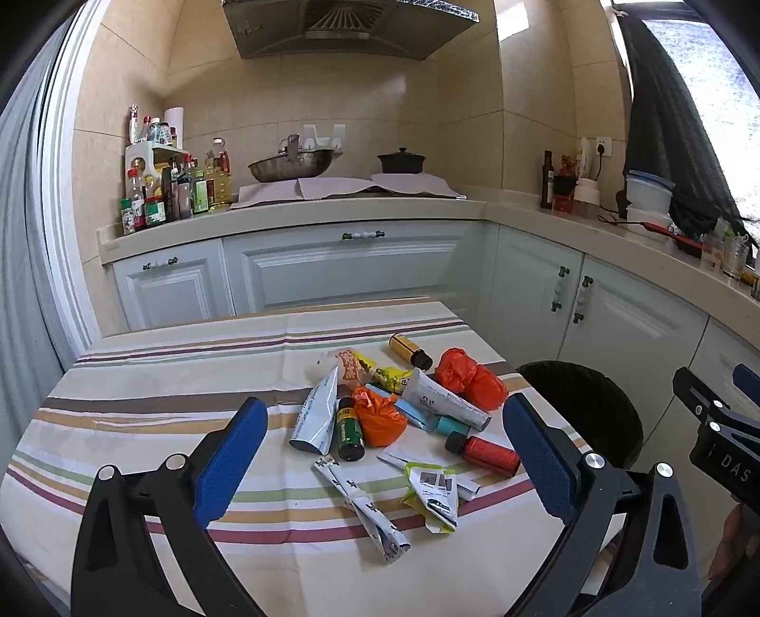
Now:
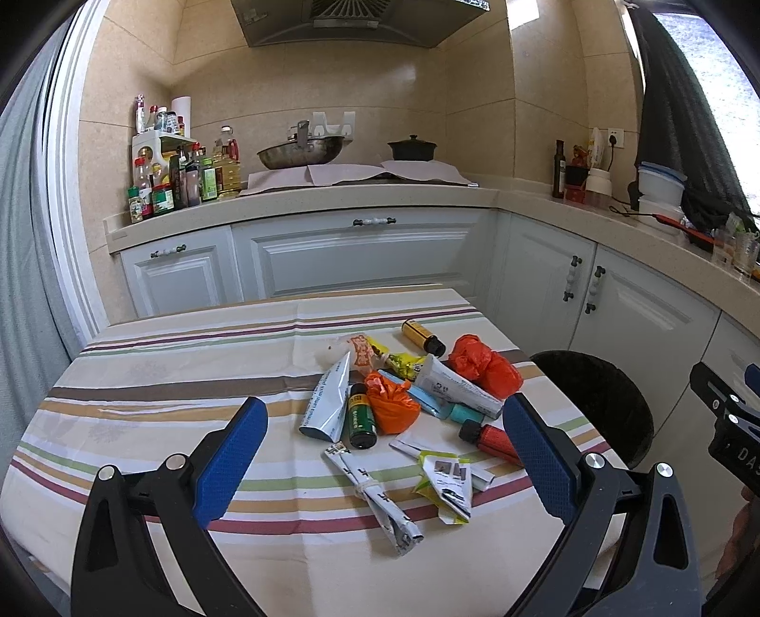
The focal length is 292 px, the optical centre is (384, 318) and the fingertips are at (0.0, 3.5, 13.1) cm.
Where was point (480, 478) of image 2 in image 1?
[466, 488]
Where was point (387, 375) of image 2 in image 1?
[375, 389]
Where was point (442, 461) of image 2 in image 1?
[427, 472]
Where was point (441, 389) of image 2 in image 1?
[427, 402]
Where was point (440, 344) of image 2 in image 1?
[426, 358]
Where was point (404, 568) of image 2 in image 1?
[392, 575]
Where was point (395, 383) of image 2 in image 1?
[382, 397]
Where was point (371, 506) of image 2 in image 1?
[359, 516]
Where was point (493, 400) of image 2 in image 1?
[478, 412]
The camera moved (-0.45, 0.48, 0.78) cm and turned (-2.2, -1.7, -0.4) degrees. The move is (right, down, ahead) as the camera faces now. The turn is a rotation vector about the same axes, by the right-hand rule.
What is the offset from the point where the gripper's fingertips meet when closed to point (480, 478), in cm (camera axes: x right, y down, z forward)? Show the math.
Same point in image 1: (466, 488)
Lens distortion: too large to triangulate
Estimated depth ≈ 19.4 cm
Right of the camera ≈ 7.5 cm
Down from the camera ≈ 12.5 cm
Offset = (right, down, depth) − fingertips = (7.5, 12.5, 19.4) − (0.0, 3.5, 13.1) = (7.5, 9.0, 6.3) cm
Between the fingers? no
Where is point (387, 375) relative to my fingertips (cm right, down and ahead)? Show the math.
Same point in image 1: (375, 389)
Lens distortion: small
Corrected for the turn = (375, 389) rotated by (2.2, 1.7, 0.4) degrees = (383, 377)
Parallax in x = 383 − 387 = -4 px, too small to triangulate
Estimated depth ≈ 30.1 cm
Right of the camera = (x − centre x) × depth / focal length = (387 − 384) × 30.1 / 292 = 0.3 cm
Down from the camera = (y − centre y) × depth / focal length = (375 − 318) × 30.1 / 292 = 5.9 cm
Offset = (right, down, depth) − fingertips = (0.3, 5.9, 30.1) − (0.0, 3.5, 13.1) = (0.3, 2.4, 17.0) cm
Between the fingers? no
